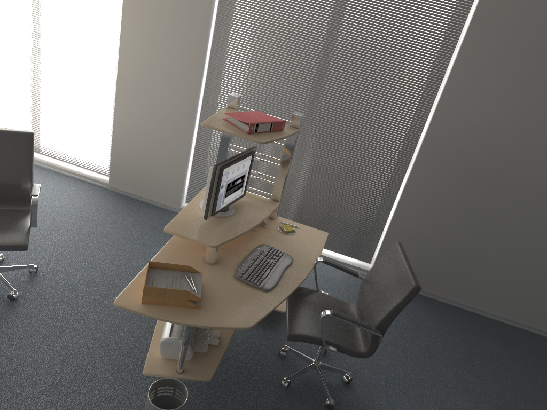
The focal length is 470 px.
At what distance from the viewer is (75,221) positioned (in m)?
4.27

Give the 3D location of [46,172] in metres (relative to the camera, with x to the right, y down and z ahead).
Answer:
(-2.35, -0.33, 4.91)

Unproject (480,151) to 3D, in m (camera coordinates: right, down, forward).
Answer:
(1.70, -0.44, 3.88)

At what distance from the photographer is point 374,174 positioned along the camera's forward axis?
4248mm

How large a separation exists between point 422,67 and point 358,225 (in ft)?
5.00

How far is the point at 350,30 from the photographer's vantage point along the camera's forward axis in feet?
12.5

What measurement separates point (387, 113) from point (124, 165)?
8.53 ft

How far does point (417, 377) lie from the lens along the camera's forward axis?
3526 millimetres

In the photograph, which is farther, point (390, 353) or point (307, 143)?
point (307, 143)

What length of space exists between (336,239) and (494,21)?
2.27 meters

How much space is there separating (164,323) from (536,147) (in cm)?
312

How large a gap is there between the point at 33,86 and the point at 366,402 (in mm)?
4213

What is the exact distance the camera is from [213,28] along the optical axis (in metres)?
4.13

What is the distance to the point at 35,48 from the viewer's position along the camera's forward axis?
455 cm

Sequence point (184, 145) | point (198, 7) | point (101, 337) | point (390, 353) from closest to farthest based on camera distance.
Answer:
point (101, 337) → point (390, 353) → point (198, 7) → point (184, 145)

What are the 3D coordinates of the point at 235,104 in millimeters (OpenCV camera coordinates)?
(-268, -702, 3320)

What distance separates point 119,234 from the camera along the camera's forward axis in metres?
4.25

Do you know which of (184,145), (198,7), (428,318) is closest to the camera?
(198,7)

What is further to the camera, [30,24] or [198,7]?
[30,24]

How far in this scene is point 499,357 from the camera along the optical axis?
13.0ft

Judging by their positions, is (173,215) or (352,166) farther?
(173,215)

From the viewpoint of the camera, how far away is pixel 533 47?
3.49 metres

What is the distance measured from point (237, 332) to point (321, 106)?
202 centimetres
